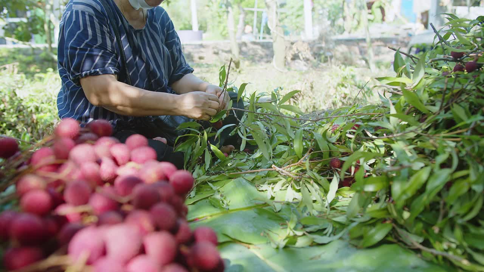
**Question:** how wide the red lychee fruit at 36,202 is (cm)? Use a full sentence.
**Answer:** The true width of the red lychee fruit at 36,202 is 3.1cm.

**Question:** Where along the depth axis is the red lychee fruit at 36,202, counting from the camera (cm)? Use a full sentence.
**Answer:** The camera sees the red lychee fruit at 36,202 at a depth of 50.4cm.

